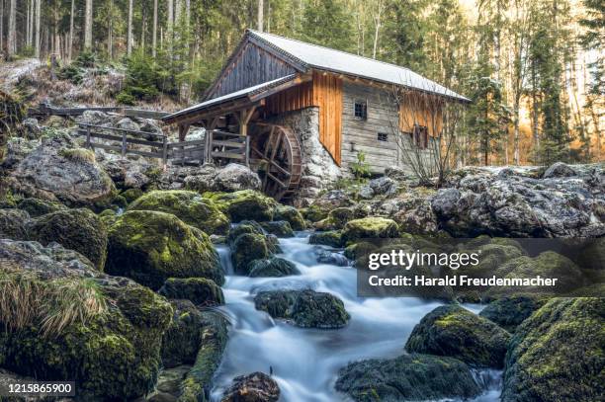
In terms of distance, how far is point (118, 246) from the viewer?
6.43 metres

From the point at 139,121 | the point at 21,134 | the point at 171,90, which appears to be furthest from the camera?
the point at 171,90

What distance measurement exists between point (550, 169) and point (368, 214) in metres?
5.09

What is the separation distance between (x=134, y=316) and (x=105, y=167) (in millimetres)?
11116

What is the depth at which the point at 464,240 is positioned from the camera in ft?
34.8

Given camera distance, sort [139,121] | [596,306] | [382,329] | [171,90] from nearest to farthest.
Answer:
[596,306], [382,329], [139,121], [171,90]

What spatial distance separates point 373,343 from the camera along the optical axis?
19.7ft

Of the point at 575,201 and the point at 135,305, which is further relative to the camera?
the point at 575,201

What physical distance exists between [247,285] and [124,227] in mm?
1954

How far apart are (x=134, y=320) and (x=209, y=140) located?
46.1 feet

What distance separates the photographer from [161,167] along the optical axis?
18344 millimetres

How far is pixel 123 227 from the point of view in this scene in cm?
669

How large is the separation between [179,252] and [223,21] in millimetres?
35557

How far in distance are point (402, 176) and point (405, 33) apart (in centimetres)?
2042

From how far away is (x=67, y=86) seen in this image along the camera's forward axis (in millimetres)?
29344

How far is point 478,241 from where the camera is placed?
1003 centimetres

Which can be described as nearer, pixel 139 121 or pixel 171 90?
pixel 139 121

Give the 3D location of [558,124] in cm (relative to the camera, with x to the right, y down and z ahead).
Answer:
(1467, -437, 2852)

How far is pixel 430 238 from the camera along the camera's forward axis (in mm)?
11070

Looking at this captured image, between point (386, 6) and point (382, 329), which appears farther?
point (386, 6)

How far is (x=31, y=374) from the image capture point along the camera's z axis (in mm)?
3492

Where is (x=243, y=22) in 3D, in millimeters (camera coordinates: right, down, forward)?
(-4863, -14792, 41062)

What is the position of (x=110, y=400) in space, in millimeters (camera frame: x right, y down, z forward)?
(-1419, 1474, 3666)
